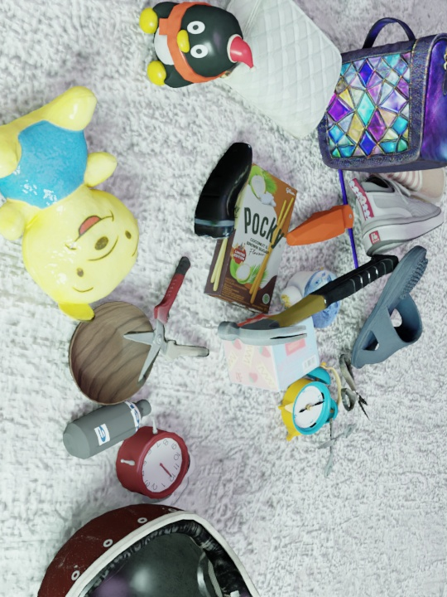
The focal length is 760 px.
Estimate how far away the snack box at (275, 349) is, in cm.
105.8
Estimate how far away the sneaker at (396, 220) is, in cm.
129.2
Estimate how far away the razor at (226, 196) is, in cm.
99.9
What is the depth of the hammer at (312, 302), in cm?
107.2
